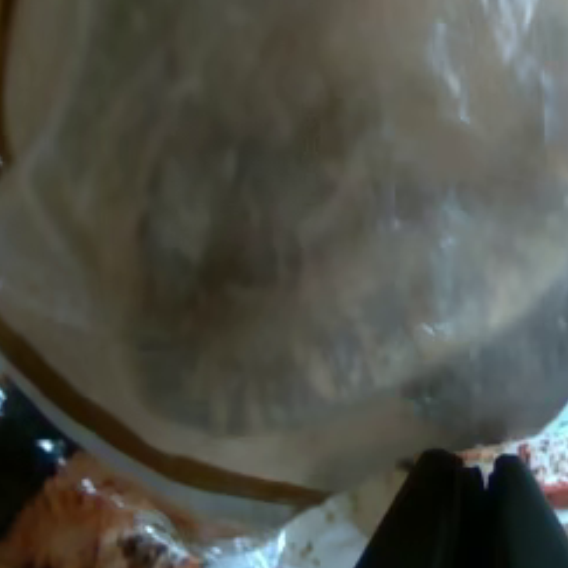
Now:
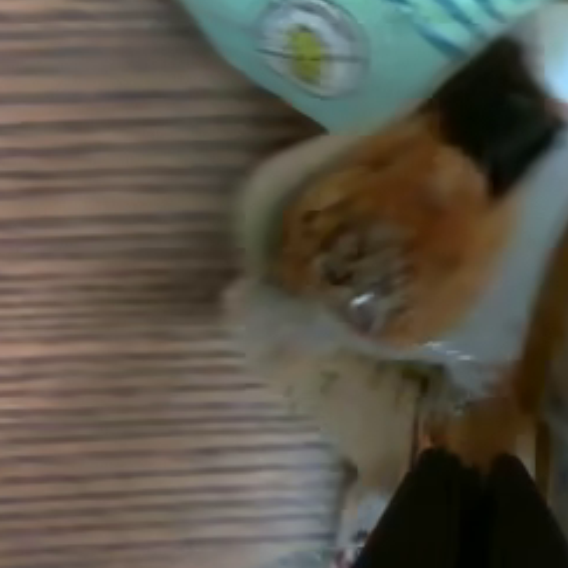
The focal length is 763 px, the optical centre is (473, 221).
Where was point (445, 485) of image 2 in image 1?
on the gripper
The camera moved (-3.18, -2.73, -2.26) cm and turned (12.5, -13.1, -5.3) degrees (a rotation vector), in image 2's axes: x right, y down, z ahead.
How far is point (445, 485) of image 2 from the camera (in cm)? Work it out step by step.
Match in image 1: it moves with the camera, so can't triangulate
Estimated depth ≈ 8.1 cm
